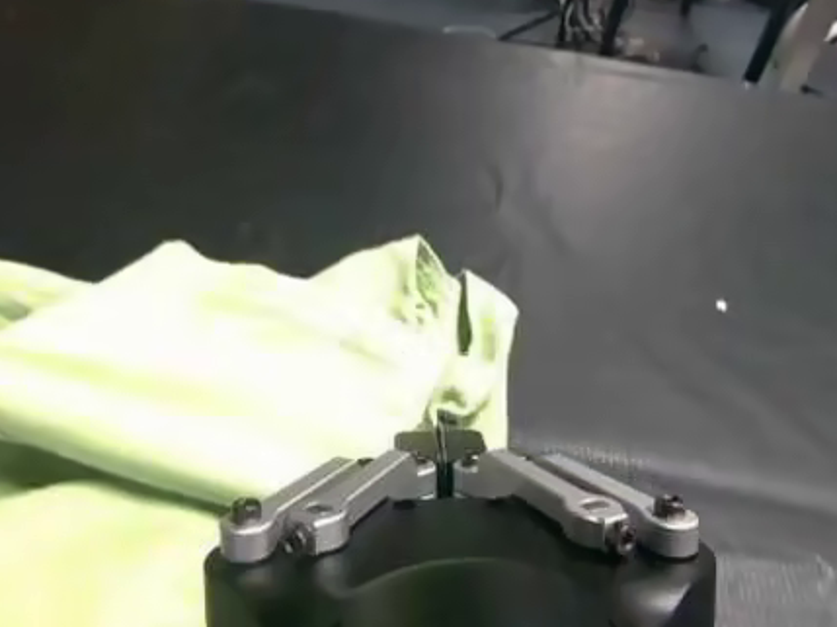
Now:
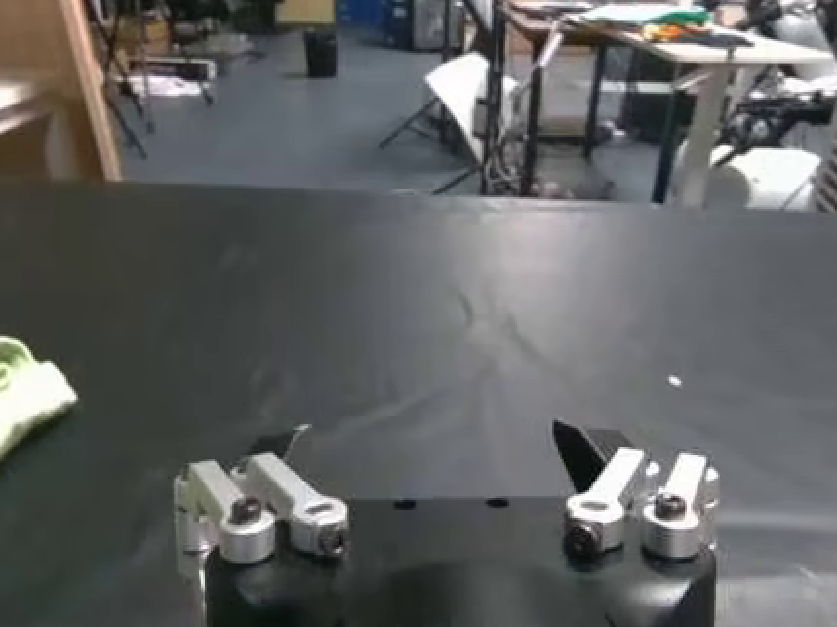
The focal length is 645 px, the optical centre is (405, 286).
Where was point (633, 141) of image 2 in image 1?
[741, 0]
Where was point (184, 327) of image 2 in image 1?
[177, 163]
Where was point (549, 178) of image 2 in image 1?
[635, 34]
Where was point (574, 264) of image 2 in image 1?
[635, 146]
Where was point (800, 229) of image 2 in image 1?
out of view
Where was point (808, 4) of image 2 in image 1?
out of view
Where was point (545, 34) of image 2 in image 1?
out of view
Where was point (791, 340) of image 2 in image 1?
out of view
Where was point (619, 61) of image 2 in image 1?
out of view
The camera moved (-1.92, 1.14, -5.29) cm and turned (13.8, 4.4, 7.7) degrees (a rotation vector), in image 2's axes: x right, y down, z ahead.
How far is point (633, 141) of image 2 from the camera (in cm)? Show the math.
In image 1: (741, 0)
Lens distortion: small
With the camera's turn undone = (741, 0) rotated by (-13.8, -4.4, -7.7) degrees = (631, 143)
Disparity in x = 631 - 633 = -2 px, too small to triangulate
Depth by eye ≈ 358.5 cm
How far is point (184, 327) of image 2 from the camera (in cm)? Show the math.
In image 1: (177, 163)
Lens distortion: small
With the camera's turn undone = (177, 163) rotated by (-13.8, -4.4, -7.7) degrees = (118, 354)
Disparity in x = 118 - 184 = -66 px
Pixels from centre = 118 - 405 = -287 px
Depth = (focal length · move right - pixels from centre · move ahead) / disparity = (645 · (-1.92) - (-287) · (-5.29)) / (-66) = (-1238.4 - 1518.23) / (-66) = -2756.63 / (-66) = 41.8 cm
